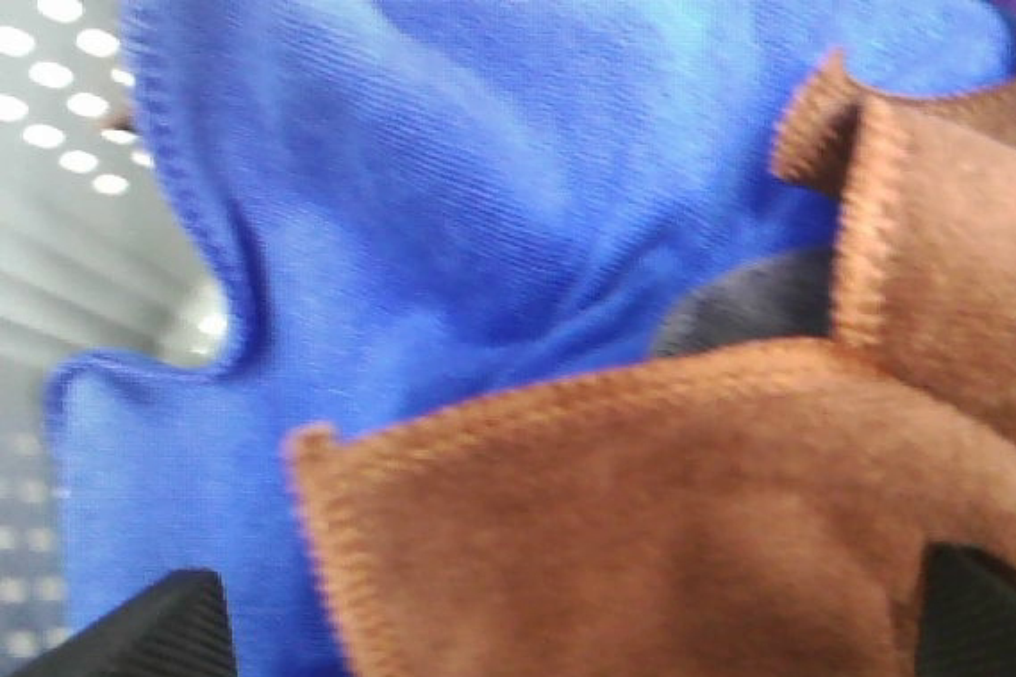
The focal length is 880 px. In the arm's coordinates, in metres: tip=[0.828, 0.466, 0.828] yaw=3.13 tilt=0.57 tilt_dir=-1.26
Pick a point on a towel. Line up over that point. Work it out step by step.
Towel: at (715, 592)
Spot straight below the gripper: (567, 621)
Error right in the image ~ 0.020 m
Error up in the image ~ 0.004 m
Image right, in the arm's axes = (cos(yaw), sin(yaw)) = (cos(3.13), sin(3.13)) = (-1.000, 0.012)
Image up, in the arm's axes = (-sin(yaw), cos(yaw)) = (-0.012, -1.000)
Move = error right * image right + error up * image up = 0.020 * (-1.000, 0.012) + 0.004 * (-0.012, -1.000) = (-0.020, -0.004) m
New position = tip + move = (0.828, 0.466) + (-0.020, -0.004) = (0.808, 0.462) m
Distance to move = sqrt((-0.020)**2 + (-0.004)**2) = 0.02040 m
Lined up before the move (within 0.02 m)? 0.02040 >= 0.02, so no
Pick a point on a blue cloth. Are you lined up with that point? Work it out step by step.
Blue cloth: at (502, 199)
Spot straight below the gripper: (567, 621)
Error right in the image ~ -0.020 m
Error up in the image ~ 0.075 m
Image right, in the arm's axes = (cos(yaw), sin(yaw)) = (cos(3.13), sin(3.13)) = (-1.000, 0.012)
Image up, in the arm's axes = (-sin(yaw), cos(yaw)) = (-0.012, -1.000)
Move = error right * image right + error up * image up = -0.020 * (-1.000, 0.012) + 0.075 * (-0.012, -1.000) = (0.019, -0.075) m
New position = tip + move = (0.828, 0.466) + (0.019, -0.075) = (0.847, 0.391) m
Distance to move = sqrt(0.019**2 + (-0.075)**2) = 0.077 m
Lined up (within 0.02 m)? 0.077 >= 0.02, so no
